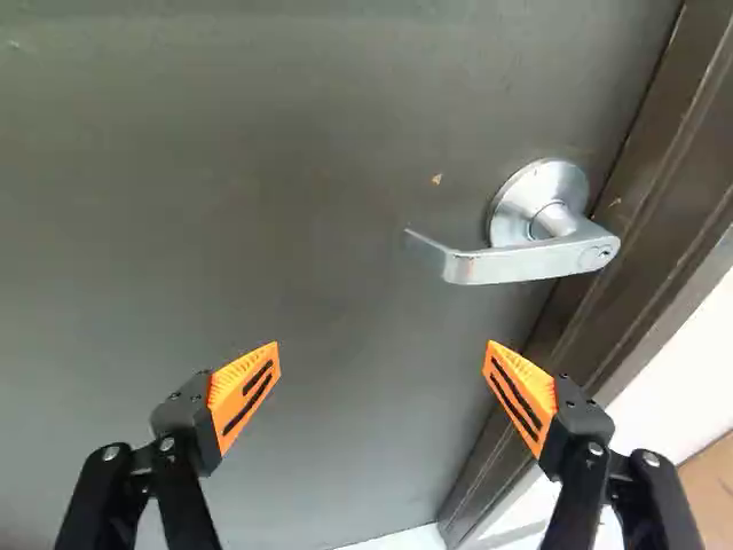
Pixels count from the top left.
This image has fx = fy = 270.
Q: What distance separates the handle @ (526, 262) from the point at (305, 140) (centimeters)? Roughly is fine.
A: 16cm
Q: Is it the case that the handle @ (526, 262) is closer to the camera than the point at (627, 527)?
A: Nope
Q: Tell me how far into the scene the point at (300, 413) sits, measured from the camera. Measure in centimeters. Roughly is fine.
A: 33cm
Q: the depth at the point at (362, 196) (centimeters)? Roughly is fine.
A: 20cm
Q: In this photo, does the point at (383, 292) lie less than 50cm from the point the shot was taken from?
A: Yep
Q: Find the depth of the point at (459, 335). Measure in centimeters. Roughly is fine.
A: 31cm
